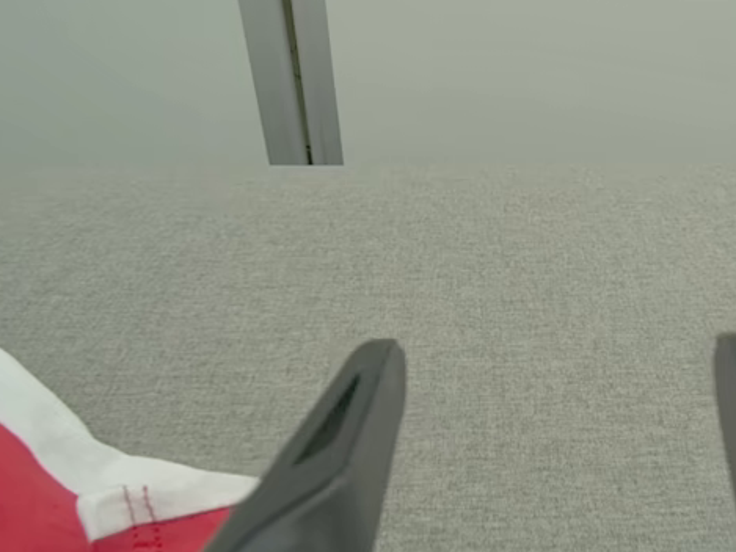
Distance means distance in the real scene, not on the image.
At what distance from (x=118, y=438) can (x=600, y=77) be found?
612mm

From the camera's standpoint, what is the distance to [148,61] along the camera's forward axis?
0.803 metres

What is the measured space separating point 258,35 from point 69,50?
0.179 metres

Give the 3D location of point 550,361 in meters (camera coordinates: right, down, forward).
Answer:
(0.072, 0.034, 0.299)

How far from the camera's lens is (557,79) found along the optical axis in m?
0.754

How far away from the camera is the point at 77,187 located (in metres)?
0.492

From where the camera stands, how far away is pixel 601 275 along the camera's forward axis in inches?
13.83

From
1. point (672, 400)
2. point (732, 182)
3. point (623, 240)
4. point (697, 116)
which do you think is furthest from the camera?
point (697, 116)

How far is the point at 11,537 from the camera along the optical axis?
220 millimetres

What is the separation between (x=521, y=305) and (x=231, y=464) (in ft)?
0.453

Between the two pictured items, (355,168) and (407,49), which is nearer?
(355,168)

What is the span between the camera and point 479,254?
0.375 metres

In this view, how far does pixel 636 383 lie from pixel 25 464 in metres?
0.203

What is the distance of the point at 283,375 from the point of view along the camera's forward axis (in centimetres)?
30.4

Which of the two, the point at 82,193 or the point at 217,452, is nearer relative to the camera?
the point at 217,452

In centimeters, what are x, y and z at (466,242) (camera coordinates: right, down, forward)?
(5.0, -1.7, 38.8)

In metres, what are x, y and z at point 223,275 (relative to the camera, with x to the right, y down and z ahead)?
(-0.063, 0.000, 0.374)

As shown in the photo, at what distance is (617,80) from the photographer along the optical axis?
744 mm

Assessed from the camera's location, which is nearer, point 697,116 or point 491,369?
point 491,369

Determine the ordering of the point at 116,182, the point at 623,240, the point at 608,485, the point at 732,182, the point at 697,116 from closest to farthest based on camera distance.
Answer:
the point at 608,485 < the point at 623,240 < the point at 732,182 < the point at 116,182 < the point at 697,116

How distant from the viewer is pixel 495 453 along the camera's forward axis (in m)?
0.261

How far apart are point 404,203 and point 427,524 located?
0.757 feet

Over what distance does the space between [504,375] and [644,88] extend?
55.1cm
